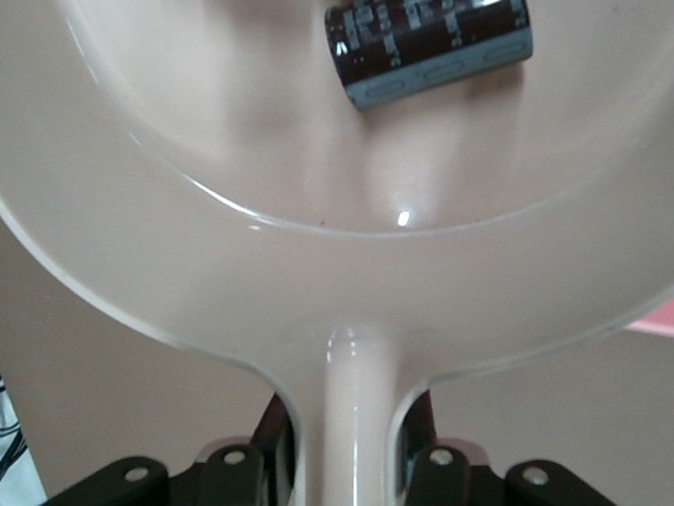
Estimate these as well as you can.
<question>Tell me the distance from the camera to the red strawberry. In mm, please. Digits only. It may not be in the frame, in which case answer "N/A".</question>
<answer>N/A</answer>
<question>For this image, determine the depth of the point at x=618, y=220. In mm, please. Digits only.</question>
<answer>154</answer>
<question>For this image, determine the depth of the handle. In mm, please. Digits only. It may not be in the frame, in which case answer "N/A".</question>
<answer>132</answer>
